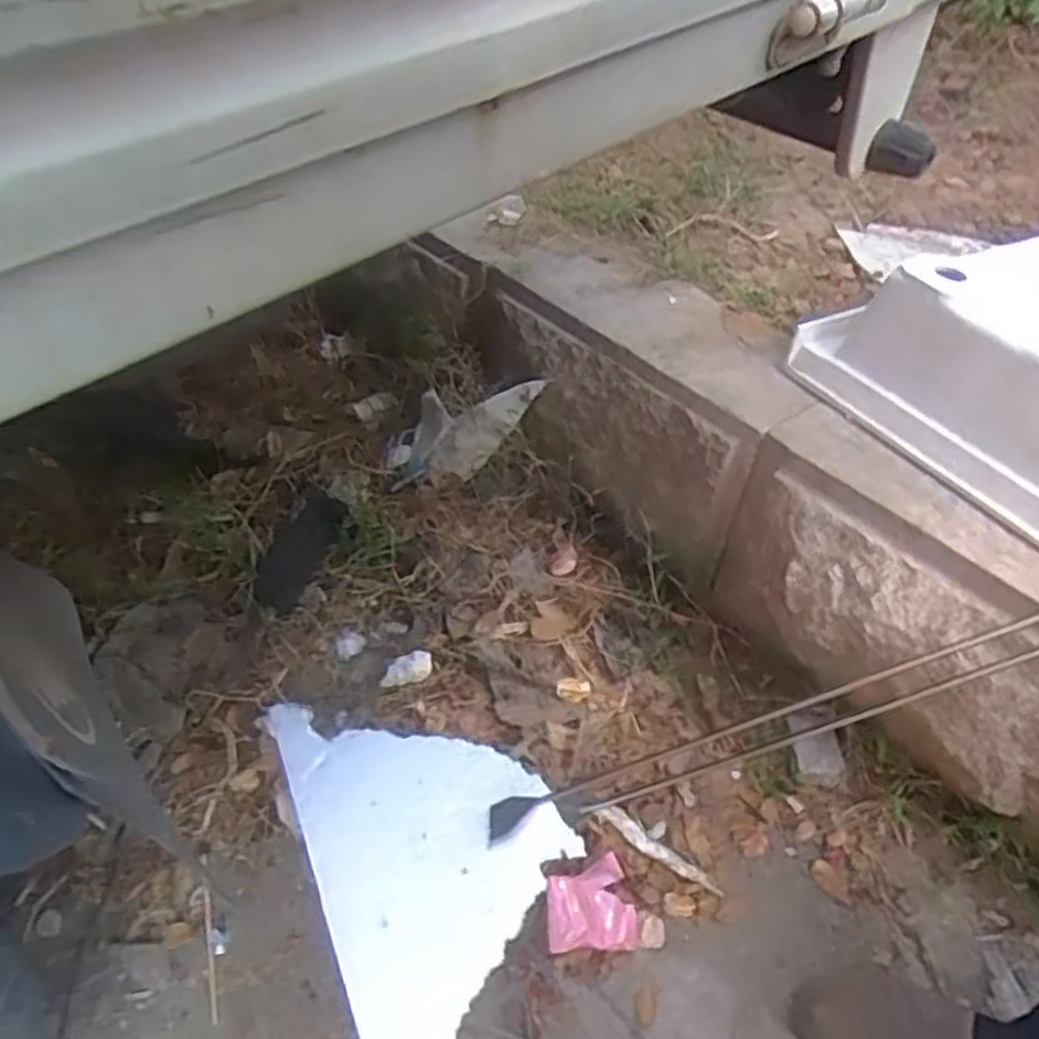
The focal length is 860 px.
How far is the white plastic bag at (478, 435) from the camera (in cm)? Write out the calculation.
Edges: (390, 489), (547, 379)
Real size ≈ 26.7 cm
Size in pixels = √((547 − 390)² + (489 − 379)²) = 192 px
Distance from the camera = focal length × real size / size in pixels = 860 × 26.7 / 192 = 119.6 cm
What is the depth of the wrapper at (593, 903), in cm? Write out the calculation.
Edges: (608, 852), (607, 951)
Real size ≈ 10.6 cm
Size in pixels = √((608 − 607)² + (951 − 852)²) = 99 px
Distance from the camera = focal length × real size / size in pixels = 860 × 10.6 / 99 = 92.1 cm
